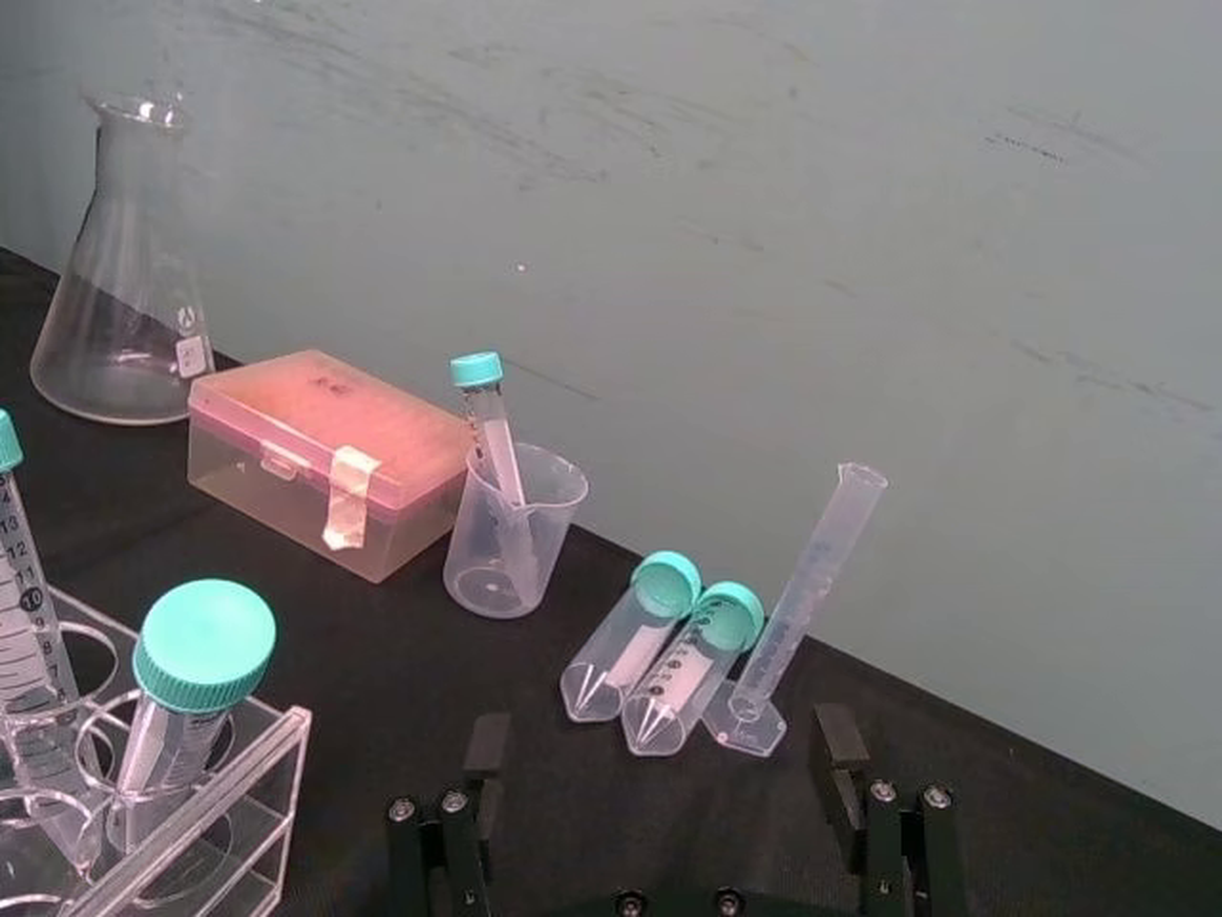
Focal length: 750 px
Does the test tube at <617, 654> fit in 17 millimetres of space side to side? No.
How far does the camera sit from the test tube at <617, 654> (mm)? That's 331 millimetres.
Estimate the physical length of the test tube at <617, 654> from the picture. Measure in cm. It's about 8.4 centimetres long.
